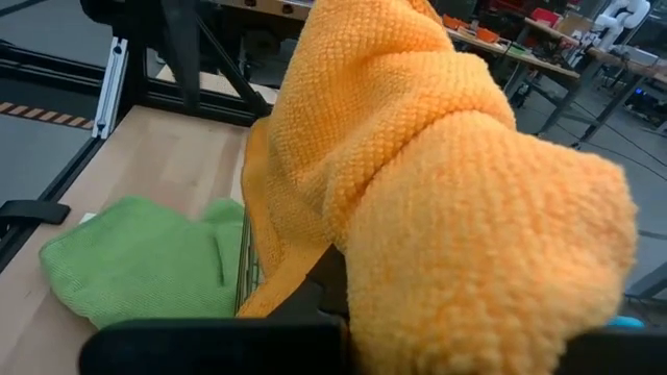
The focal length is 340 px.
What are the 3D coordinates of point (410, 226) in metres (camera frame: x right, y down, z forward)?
(0.013, 0.007, 0.061)

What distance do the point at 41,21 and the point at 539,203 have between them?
3.287 m

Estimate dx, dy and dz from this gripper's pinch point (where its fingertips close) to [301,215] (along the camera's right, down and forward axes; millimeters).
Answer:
(-22, -10, 4)

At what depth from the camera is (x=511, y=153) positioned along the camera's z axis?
6.0cm

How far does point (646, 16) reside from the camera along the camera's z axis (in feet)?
8.675

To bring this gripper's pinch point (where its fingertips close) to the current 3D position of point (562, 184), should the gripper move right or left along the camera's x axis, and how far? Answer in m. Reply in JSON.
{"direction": "right", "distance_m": 0.026}

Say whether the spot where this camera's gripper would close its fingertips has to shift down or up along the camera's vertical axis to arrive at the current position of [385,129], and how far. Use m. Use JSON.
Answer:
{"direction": "up", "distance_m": 0.032}

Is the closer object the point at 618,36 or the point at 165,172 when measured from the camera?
the point at 165,172

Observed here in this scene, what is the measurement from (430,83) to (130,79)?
584 mm

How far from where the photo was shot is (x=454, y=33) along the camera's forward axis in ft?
8.718

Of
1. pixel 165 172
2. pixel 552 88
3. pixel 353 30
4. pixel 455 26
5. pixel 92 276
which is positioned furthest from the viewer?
pixel 552 88

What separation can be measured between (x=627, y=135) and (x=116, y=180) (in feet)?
18.153

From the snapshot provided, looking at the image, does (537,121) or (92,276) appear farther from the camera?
(537,121)

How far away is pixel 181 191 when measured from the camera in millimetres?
446

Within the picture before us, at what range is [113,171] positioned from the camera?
43.7cm

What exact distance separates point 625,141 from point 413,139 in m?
5.338

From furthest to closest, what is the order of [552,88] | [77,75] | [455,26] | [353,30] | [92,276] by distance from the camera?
1. [552,88]
2. [455,26]
3. [77,75]
4. [92,276]
5. [353,30]

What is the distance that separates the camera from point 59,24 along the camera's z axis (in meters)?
2.369

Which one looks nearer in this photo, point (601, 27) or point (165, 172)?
point (165, 172)

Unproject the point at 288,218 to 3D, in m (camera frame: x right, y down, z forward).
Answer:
(-0.017, 0.010, 0.118)

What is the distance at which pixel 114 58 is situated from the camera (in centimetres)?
49.1

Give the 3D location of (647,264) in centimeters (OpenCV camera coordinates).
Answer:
(207.3, 49.8, 222.8)

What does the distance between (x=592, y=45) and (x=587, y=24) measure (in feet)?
1.070

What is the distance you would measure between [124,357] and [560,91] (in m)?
4.176

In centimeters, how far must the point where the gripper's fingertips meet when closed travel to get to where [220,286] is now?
25.5

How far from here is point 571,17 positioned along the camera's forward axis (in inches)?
129.09

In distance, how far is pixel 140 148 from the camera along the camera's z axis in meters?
0.485
